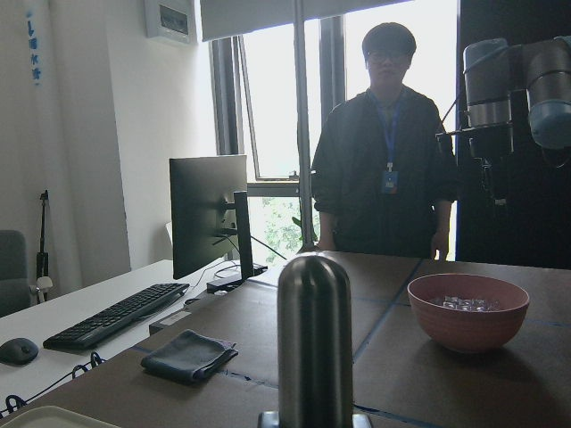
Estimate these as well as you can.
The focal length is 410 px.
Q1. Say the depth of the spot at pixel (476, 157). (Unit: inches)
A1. approximately 30.6 inches

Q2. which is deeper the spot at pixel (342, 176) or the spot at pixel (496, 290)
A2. the spot at pixel (342, 176)

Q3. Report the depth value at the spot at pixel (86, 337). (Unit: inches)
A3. approximately 39.9 inches

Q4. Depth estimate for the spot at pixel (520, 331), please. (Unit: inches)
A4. approximately 30.6 inches

